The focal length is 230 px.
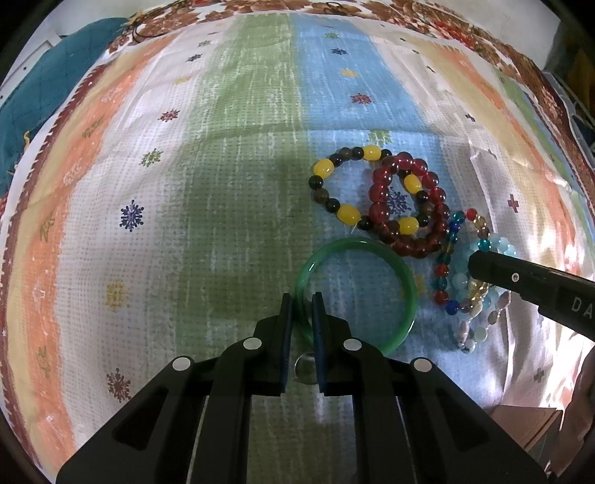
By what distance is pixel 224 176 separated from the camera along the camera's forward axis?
0.147 metres

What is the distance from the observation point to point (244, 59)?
20.0 cm

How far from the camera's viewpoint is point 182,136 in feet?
0.522

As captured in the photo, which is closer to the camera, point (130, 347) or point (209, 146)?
point (130, 347)

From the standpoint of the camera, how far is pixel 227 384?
2.22 inches

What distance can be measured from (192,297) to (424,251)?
0.144 m

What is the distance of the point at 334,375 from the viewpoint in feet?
0.217

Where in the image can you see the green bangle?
(404, 276)

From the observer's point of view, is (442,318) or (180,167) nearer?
(442,318)

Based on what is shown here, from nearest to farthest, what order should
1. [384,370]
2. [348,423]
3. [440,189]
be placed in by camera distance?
1. [384,370]
2. [348,423]
3. [440,189]

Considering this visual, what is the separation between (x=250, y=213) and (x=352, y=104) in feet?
0.460

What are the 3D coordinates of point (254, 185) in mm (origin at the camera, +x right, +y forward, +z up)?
(-31, 146, 40)

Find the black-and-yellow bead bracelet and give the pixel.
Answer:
[324,168]

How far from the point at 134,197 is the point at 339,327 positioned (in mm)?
165

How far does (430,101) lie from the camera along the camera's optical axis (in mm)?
189

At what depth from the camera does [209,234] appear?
0.435 ft

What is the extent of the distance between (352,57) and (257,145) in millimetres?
198

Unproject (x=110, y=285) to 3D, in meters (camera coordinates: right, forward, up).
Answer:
(-0.128, 0.112, -0.026)

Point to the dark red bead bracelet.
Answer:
[379, 194]

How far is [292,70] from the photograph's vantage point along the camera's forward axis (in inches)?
7.61

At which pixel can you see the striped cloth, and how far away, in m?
(149, 209), 0.134 m
